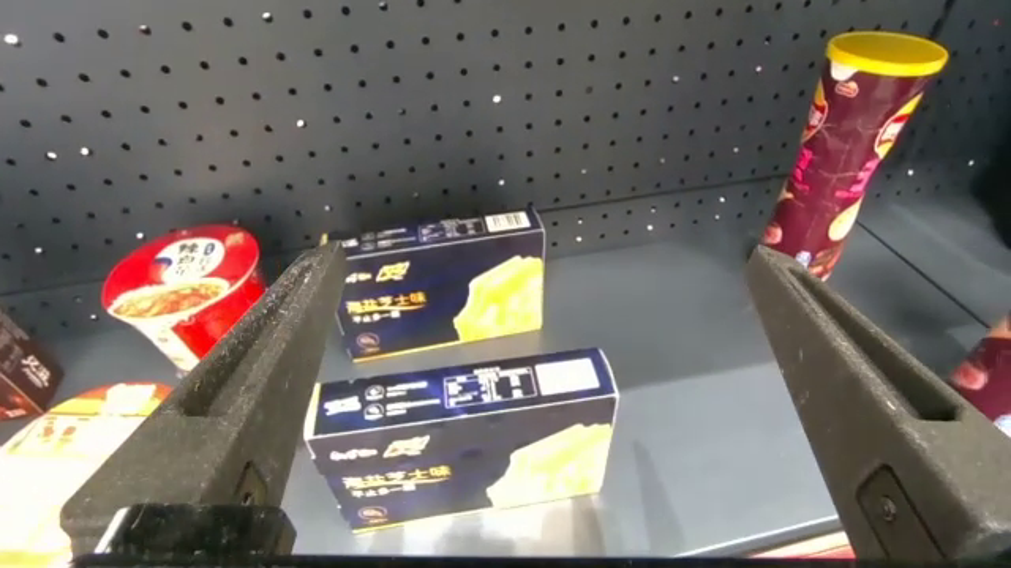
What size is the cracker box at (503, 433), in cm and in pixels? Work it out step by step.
Actual size ≈ 15.5 cm
Opposite edges: (315, 461), (613, 418)
Size in pixels = √((613 − 315)² + (461 − 418)²) = 301 px
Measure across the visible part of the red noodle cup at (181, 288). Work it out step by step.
Actual size ≈ 9.6 cm
Opposite edges: (141, 332), (238, 228)
Size in pixels = √((238 − 141)² + (332 − 228)²) = 142 px
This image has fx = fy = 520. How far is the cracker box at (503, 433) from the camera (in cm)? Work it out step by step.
Depth = focal length × actual size / size in pixels = 520 × 15.5 / 301 = 26.8 cm
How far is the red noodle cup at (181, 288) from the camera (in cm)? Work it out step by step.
Depth = focal length × actual size / size in pixels = 520 × 9.6 / 142 = 35.2 cm
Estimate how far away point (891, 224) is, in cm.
55.5
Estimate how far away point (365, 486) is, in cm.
28.2
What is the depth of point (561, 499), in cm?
33.3
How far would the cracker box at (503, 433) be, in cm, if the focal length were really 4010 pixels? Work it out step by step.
Depth = focal length × actual size / size in pixels = 4010 × 15.5 / 301 = 206.5 cm
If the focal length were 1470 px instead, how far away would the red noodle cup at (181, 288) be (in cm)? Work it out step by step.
Depth = focal length × actual size / size in pixels = 1470 × 9.6 / 142 = 99.4 cm
